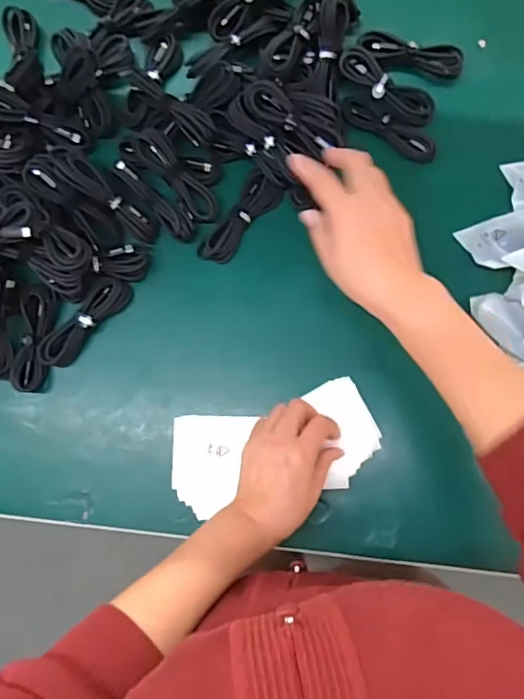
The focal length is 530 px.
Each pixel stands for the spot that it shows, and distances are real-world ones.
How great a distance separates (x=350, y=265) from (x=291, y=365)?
0.171 m

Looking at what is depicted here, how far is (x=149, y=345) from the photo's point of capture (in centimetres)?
57.5

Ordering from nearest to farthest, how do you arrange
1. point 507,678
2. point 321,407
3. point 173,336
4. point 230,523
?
point 507,678 → point 230,523 → point 321,407 → point 173,336

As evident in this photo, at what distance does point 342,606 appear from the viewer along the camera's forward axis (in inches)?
10.54

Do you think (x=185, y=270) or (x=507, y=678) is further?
(x=185, y=270)

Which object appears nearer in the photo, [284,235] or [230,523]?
[230,523]

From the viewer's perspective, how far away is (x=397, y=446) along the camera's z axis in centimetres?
55.0

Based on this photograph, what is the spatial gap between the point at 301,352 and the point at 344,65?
1.003 feet

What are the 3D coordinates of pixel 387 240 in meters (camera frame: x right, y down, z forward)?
(0.099, -0.086, 0.413)

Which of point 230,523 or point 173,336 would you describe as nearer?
point 230,523

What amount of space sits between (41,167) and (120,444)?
287 mm

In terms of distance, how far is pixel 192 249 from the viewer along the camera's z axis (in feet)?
1.900

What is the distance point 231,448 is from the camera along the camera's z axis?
52.8 centimetres

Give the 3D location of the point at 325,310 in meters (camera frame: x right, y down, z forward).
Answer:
(0.067, -0.042, 0.560)

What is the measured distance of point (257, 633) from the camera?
250 mm

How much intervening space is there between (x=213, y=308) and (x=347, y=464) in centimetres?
21.5

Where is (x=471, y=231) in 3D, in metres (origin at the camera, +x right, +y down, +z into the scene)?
(0.216, -0.121, 0.538)

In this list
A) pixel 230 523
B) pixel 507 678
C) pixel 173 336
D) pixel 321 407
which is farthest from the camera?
pixel 173 336

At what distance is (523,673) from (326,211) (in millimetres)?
332

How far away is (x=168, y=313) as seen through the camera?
0.579 m

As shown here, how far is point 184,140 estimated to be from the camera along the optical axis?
1.850 feet

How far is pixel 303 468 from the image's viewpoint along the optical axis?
453 mm

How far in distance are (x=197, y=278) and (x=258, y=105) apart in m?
0.186
